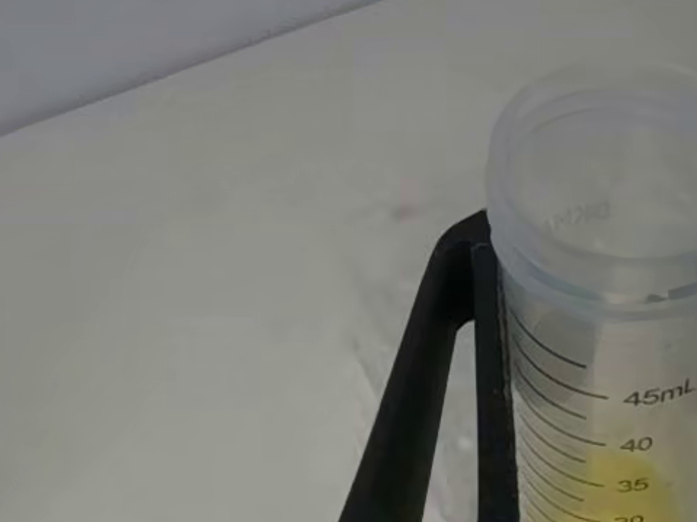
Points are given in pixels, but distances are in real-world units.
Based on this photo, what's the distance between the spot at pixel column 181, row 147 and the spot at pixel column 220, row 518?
Close to 0.172 metres.

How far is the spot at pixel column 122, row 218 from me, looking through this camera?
It's 0.409 metres away.

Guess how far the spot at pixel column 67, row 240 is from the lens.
Around 0.406 metres.

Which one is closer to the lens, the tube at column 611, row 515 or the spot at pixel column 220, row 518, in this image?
That would be the tube at column 611, row 515.

